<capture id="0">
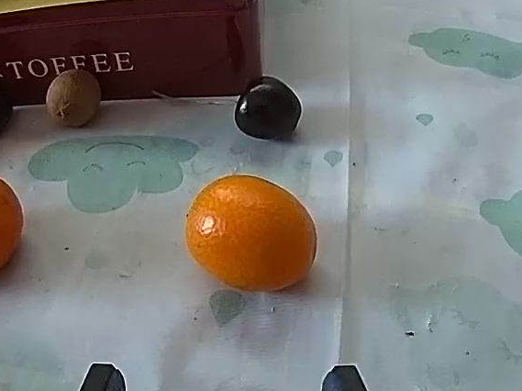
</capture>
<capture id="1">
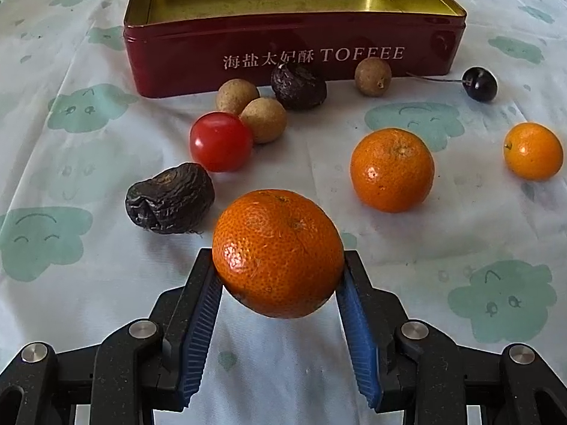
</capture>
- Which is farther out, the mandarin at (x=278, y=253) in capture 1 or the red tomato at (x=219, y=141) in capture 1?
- Looks like the red tomato.
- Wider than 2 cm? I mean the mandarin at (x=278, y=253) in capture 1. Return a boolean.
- True
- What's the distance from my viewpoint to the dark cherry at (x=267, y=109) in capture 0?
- It's 21.7 cm away.
